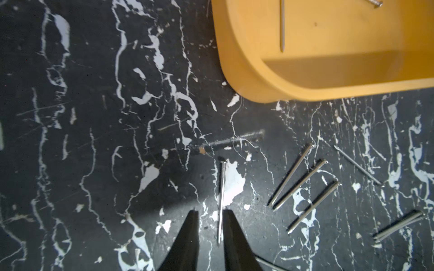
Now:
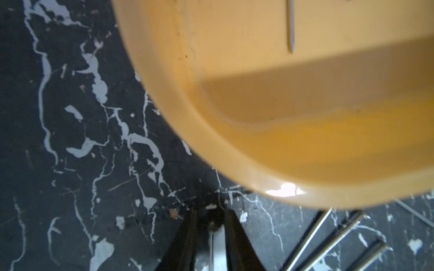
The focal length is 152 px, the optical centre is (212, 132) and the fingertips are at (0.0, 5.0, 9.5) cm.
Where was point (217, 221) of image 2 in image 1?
[231, 158]
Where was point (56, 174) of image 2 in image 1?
[123, 114]
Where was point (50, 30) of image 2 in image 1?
[128, 16]
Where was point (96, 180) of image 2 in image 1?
[150, 121]
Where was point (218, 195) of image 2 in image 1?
[233, 140]
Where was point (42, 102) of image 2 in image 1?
[118, 63]
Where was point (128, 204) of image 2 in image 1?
[172, 141]
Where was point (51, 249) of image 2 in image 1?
[113, 169]
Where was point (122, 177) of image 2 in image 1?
[169, 121]
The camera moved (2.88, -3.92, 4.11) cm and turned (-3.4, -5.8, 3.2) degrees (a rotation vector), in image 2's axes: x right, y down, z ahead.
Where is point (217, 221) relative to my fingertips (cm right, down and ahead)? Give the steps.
Match in image 1: (231, 158)
Lens distortion: small
With the camera's turn undone = (231, 158) rotated by (3.4, 5.8, -3.2) degrees = (248, 148)
Shift in y = 148 - 221 = -73 px
Pixels from centre = 148 - 132 = 16 px
Depth = (focal length × move down - pixels from centre × move ahead) / shift = (152 × (-3.92) - 16 × 4.11) / (-73) = (-595.84 - 65.76) / (-73) = -661.6 / (-73) = 9.1 cm
Right of the camera ≈ 0.3 cm
Down from the camera ≈ 5.0 cm
From the fingertips = (right, down, depth) - fingertips = (0.3, 5.0, 9.1) - (0.0, 5.0, 9.5) = (0.3, 0.0, -0.4) cm
Would closing now pinch that exact spot? yes
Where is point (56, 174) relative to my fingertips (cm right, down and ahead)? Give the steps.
Match in image 1: (123, 114)
Lens distortion: small
With the camera's turn undone = (123, 114) rotated by (3.4, 5.8, -3.2) degrees = (141, 110)
Shift in x = 141 - 56 = 85 px
Pixels from centre = 141 - 212 = -71 px
Depth = (focal length × move right - pixels from centre × move ahead) / shift = (152 × 2.88 - (-71) × 4.11) / 85 = (437.76 - (-291.81)) / 85 = 729.57 / 85 = 8.6 cm
Right of the camera ≈ -8.8 cm
Down from the camera ≈ 2.2 cm
From the fingertips = (right, down, depth) - fingertips = (-8.8, 2.2, 8.6) - (0.0, 5.0, 9.5) = (-8.8, -2.8, -0.9) cm
Would closing now pinch that exact spot? no
